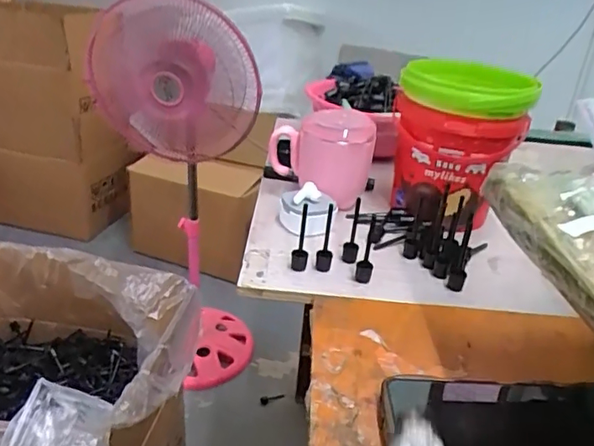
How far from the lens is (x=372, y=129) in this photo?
1.781 feet

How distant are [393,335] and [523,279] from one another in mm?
164

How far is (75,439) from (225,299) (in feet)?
3.451

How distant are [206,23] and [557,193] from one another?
824 millimetres

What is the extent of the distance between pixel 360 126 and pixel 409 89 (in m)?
0.061

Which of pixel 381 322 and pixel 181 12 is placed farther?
pixel 181 12

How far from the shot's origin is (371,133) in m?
0.538

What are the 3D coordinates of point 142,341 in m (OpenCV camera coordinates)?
(-0.256, 0.196, 0.875)

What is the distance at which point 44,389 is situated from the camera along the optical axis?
1.930 ft

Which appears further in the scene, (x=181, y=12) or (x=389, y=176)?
(x=181, y=12)

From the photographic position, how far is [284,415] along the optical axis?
1217mm

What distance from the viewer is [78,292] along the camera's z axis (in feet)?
3.090

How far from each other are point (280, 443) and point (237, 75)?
2.523ft

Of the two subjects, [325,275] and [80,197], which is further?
[80,197]

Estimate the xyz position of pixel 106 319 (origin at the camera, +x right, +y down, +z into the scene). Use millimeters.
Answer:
(-346, 176, 964)

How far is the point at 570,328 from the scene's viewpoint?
42.2 cm

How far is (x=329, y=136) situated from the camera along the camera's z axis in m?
0.531

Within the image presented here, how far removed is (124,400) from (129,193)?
121.4 centimetres

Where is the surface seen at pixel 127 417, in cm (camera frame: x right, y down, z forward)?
(-20.2, 23.2, 62.9)

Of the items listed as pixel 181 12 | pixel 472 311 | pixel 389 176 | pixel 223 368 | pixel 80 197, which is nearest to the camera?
pixel 472 311

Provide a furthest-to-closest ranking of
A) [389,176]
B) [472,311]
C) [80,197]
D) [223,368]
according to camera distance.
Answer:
[80,197] > [223,368] > [389,176] > [472,311]

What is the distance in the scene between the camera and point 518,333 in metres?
0.409

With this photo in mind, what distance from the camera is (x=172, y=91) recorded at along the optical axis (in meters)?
0.990
